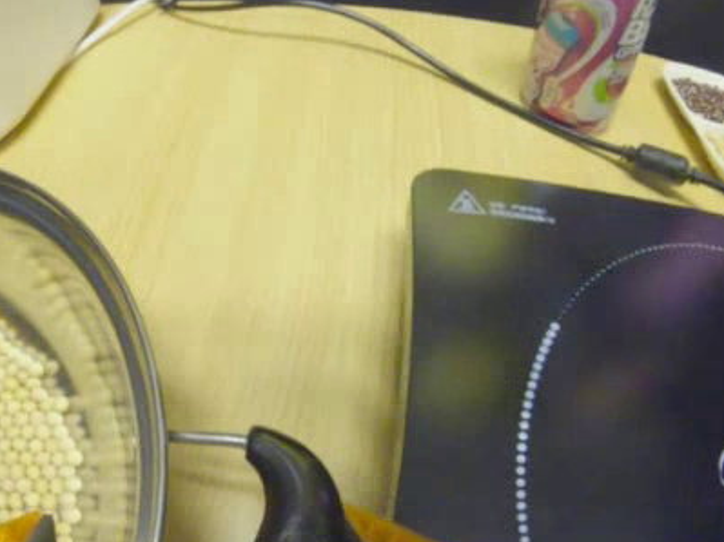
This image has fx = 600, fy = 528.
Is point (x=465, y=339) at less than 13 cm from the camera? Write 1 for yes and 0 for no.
0
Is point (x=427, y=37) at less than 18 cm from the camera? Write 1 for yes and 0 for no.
0
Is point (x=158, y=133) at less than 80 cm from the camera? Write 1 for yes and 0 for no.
1
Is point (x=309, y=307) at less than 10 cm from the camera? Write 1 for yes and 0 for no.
0
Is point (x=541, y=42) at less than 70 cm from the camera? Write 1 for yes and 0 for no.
1
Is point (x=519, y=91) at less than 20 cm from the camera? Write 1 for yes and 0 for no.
0
